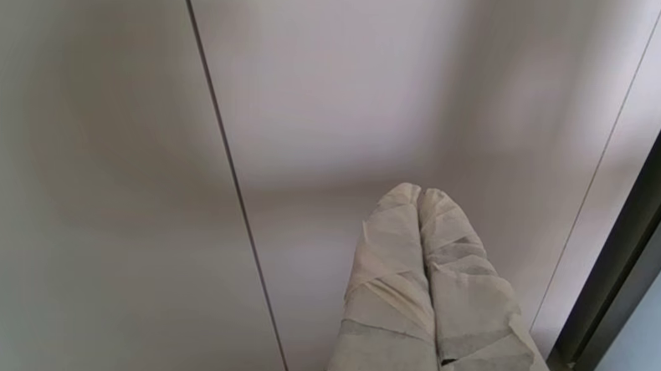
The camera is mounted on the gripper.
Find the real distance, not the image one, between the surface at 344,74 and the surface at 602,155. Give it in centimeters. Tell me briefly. Between the surface at 344,74 and the surface at 602,155, the distance is 37.0 cm.
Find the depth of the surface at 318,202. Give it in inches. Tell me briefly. Relative to the camera, the surface at 318,202 sits at a depth of 27.5 in.
